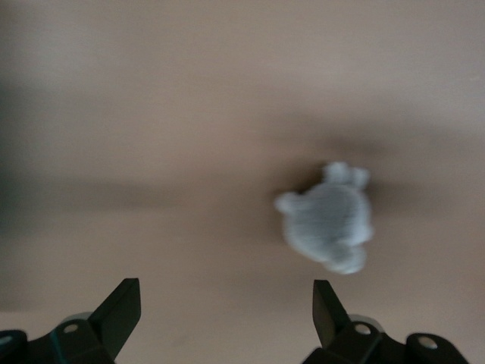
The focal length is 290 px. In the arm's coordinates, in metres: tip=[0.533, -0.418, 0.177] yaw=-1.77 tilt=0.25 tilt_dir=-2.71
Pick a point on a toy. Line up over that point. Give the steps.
Toy: pixel (331, 218)
Spot straight below the gripper: (211, 195)
Gap right in the image ≈ 0.123 m
Gap up in the image ≈ -0.018 m
Image right, in the arm's axes = (cos(yaw), sin(yaw)) = (cos(-1.77), sin(-1.77)) = (-0.198, -0.980)
Image up, in the arm's axes = (-sin(yaw), cos(yaw)) = (0.980, -0.198)
Move = gap right * image right + gap up * image up = 0.123 * (-0.198, -0.980) + (-0.018) * (0.980, -0.198) = (-0.042, -0.117) m
Target = tip + move = (0.533, -0.418) + (-0.042, -0.117) = (0.491, -0.535) m
Distance to move = sqrt((-0.042)^2 + (-0.117)^2) = 0.124 m
Lined up to begin with (within 0.02 m)? 0.124 >= 0.02, so no
